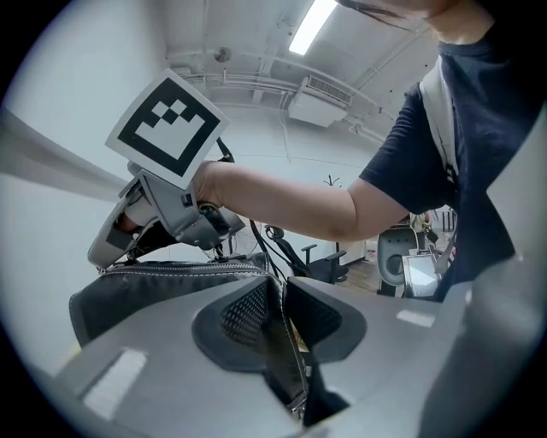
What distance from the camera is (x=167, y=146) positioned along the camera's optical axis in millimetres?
65

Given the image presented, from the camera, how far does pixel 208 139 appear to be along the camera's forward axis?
3.19 inches

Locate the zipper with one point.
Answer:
(298, 401)

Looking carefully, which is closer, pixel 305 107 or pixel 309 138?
pixel 305 107

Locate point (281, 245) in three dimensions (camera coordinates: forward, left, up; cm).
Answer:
(123.3, -6.2, -28.7)

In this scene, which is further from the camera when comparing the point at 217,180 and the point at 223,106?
the point at 223,106

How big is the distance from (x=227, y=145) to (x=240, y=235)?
4.532ft

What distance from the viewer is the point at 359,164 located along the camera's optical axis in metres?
2.631

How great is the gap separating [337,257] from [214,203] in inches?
53.38

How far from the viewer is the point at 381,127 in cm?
230.4

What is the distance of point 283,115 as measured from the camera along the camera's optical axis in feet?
6.773

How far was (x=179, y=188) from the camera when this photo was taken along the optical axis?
0.082 m

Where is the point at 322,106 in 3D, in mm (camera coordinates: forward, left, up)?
(1689, -792, 1831)

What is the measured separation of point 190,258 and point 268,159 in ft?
6.051

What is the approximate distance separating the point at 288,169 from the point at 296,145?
0.523 m

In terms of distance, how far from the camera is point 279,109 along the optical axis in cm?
198.4

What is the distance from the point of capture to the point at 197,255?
147.5cm

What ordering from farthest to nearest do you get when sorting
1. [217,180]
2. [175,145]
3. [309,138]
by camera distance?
[309,138] → [217,180] → [175,145]
